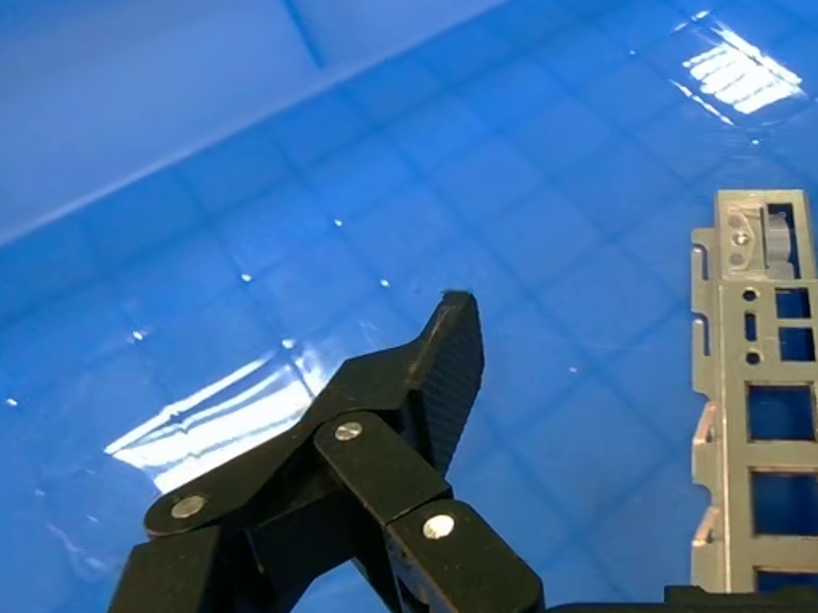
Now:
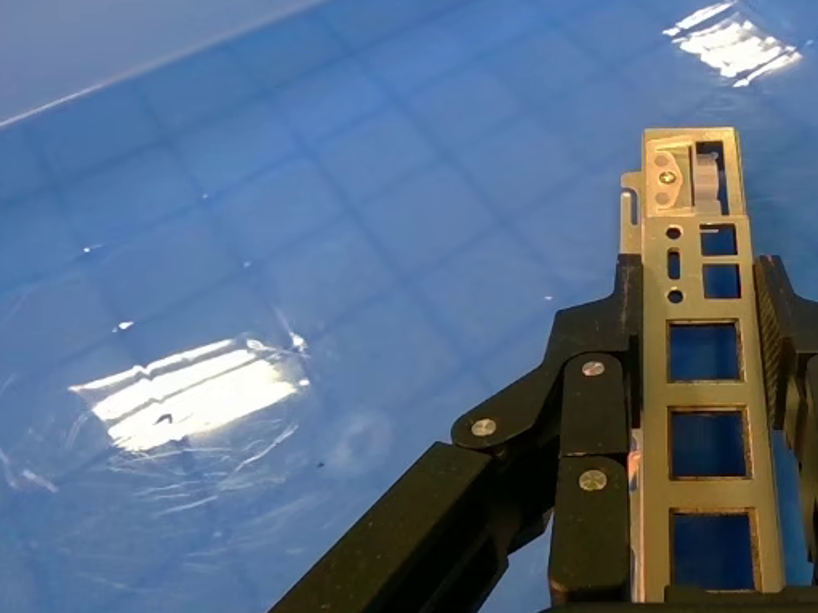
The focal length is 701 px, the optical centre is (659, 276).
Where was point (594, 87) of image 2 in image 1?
[610, 153]
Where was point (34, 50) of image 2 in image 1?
[82, 144]
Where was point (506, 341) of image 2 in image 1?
[535, 414]
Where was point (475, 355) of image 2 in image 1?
[507, 429]
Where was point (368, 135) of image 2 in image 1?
[395, 210]
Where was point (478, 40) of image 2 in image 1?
[497, 110]
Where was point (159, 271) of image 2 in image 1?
[203, 355]
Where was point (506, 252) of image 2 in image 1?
[532, 324]
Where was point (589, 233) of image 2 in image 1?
[612, 302]
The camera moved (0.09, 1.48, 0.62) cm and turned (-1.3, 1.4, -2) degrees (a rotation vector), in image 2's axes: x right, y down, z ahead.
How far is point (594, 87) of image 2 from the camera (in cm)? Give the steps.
In image 1: (610, 153)
Lens distortion: small
Corrected for the turn = (610, 153) rotated by (1.3, -1.4, 2) degrees = (597, 134)
Parallax in y = 134 - 87 = 47 px
Pixels from centre = 134 - 276 = -142 px
Depth = (focal length * move down - pixels from centre * move ahead) / parallax = (701 * 1.48 - (-142) * 0.62) / 47 = (1037.48 - (-88.04)) / 47 = 1125.52 / 47 = 23.9 cm
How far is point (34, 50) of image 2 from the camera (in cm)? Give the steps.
In image 1: (82, 144)
Lens distortion: small
Corrected for the turn = (82, 144) rotated by (1.3, -1.4, 2) degrees = (55, 104)
Parallax in y = 104 - 50 = 54 px
Pixels from centre = 104 - 276 = -172 px
Depth = (focal length * move down - pixels from centre * move ahead) / parallax = (701 * 1.48 - (-172) * 0.62) / 54 = (1037.48 - (-106.64)) / 54 = 1144.12 / 54 = 21.2 cm
